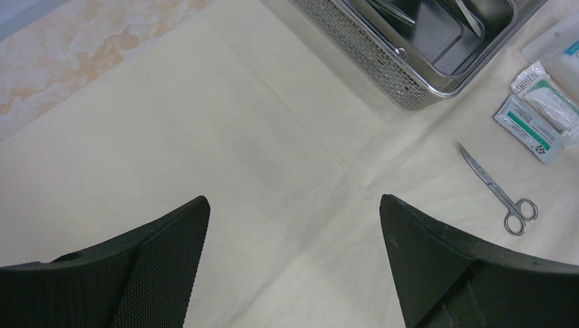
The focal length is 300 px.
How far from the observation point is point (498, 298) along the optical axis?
62 millimetres

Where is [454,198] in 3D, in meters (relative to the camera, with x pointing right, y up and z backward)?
(0.196, -0.042, -0.359)

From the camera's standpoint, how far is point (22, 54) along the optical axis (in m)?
0.326

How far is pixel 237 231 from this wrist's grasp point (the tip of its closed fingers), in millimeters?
188

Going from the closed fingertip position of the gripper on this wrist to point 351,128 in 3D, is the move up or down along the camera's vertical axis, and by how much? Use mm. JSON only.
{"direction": "up", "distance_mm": 63}

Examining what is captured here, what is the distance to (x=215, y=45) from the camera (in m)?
0.357

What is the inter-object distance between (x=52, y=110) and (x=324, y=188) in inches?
12.27

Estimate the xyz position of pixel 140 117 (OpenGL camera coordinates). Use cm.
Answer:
(-17.3, 5.2, -32.9)

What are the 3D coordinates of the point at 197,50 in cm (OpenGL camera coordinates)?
(-11.6, 13.7, -35.3)

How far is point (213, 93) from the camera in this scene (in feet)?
1.131

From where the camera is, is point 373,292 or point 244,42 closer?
point 373,292

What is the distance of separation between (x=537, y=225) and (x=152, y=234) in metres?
0.447

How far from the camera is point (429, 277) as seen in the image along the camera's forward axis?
0.308 ft

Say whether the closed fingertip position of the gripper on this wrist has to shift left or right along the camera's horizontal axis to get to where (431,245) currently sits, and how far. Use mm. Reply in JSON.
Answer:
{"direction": "right", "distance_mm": 43}

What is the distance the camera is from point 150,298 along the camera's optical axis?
3.49 inches

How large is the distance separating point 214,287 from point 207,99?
20.7 cm

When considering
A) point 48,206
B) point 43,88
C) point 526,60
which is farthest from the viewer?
point 526,60

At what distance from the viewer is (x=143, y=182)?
12.44 inches

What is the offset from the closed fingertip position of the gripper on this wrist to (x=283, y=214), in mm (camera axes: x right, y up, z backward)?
(-12, -37, -179)

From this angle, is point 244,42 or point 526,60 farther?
point 526,60

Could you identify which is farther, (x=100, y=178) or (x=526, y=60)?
(x=526, y=60)

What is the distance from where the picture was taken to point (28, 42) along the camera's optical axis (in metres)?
0.330

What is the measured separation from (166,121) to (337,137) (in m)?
0.197

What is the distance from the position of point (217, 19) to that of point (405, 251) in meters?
0.356

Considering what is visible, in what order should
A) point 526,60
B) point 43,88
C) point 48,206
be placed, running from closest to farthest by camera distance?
1. point 48,206
2. point 43,88
3. point 526,60

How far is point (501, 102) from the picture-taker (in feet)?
1.290

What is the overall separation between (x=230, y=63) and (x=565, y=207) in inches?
18.17
